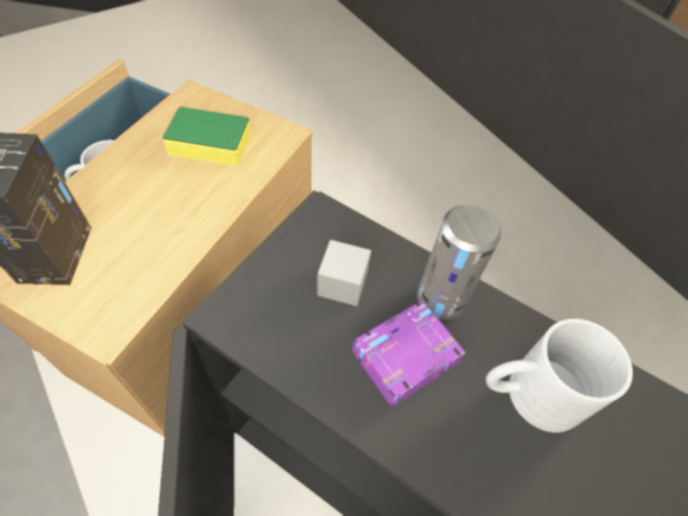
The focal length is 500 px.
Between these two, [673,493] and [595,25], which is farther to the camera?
[595,25]

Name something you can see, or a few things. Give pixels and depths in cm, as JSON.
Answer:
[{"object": "box", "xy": [37, 215], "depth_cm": 53.0}, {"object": "can", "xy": [458, 259], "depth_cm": 43.9}, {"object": "cube", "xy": [343, 272], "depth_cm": 50.7}, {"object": "mug", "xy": [576, 366], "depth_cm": 48.9}]

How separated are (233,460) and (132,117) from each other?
2.136 feet

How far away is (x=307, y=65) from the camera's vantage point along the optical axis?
1440 millimetres

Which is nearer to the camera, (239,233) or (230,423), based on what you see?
(239,233)

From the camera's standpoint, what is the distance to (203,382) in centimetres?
58.6

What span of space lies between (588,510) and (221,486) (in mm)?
453

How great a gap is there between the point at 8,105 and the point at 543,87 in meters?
1.320

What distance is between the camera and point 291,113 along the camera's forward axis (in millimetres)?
1315

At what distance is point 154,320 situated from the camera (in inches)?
23.55

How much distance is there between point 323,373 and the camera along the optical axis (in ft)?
1.613

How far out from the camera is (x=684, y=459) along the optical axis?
1.520 feet

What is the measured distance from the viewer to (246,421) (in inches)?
32.99

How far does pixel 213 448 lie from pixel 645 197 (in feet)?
3.132

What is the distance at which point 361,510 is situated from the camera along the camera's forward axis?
0.772 metres

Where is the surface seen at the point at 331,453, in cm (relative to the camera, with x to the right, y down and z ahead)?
(-1.6, 24.9, 63.4)

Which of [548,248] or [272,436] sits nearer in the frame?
[272,436]

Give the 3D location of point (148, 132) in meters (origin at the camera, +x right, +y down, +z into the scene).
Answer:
(-0.302, -0.194, 0.766)
